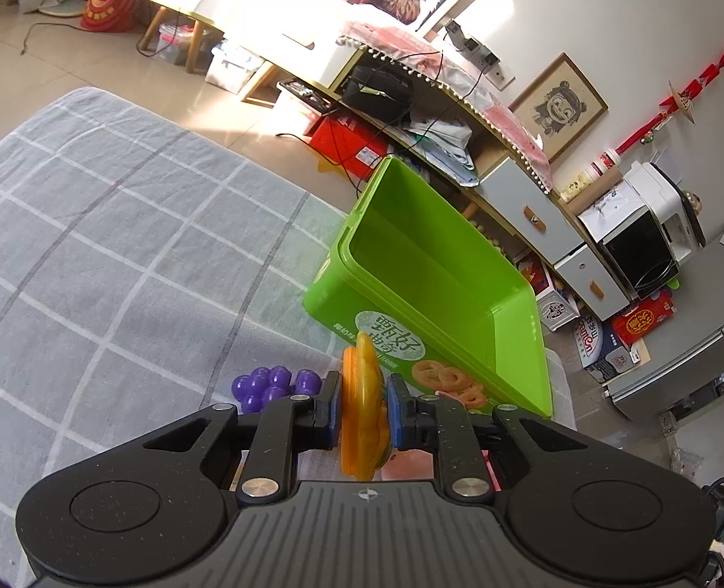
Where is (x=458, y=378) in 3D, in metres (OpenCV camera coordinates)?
(0.078, 0.068, 0.275)

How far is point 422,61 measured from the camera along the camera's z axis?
84.9 cm

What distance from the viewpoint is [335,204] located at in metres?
0.981

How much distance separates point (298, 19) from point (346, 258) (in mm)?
940

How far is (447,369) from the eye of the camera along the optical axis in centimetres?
27.0

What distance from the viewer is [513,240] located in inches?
60.57

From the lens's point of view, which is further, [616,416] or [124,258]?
[616,416]

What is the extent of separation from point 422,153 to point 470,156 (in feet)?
0.928

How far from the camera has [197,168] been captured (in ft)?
0.925

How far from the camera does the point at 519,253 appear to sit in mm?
1587

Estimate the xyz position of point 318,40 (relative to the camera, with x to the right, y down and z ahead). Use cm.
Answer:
(-12.4, -71.3, 81.7)

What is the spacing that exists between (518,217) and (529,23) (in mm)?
741

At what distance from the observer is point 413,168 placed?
114.8 cm

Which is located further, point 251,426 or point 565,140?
point 565,140

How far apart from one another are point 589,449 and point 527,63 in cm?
138.5

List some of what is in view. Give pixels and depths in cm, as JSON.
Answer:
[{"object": "orange persimmon", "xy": [363, 408], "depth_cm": 12.4}]

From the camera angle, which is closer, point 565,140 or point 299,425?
point 299,425

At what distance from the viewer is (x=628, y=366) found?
57.90 inches
